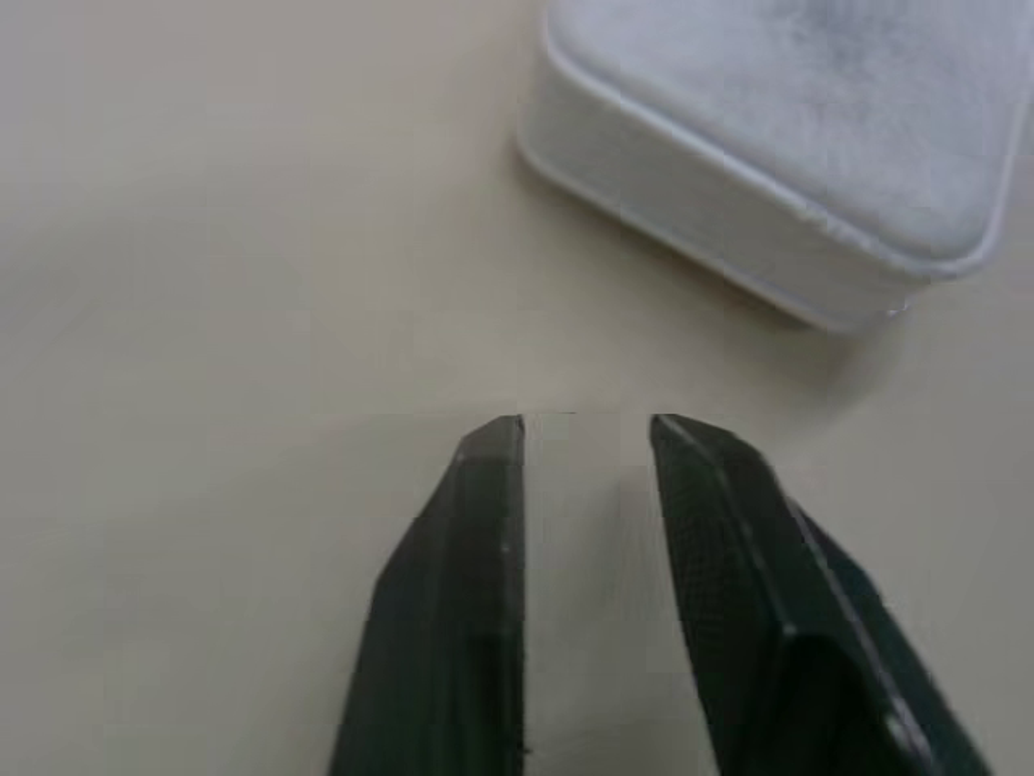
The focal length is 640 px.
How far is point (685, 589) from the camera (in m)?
0.082
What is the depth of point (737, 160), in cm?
9.9
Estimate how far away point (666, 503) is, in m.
0.090
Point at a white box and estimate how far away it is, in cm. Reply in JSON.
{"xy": [819, 149], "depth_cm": 9.9}
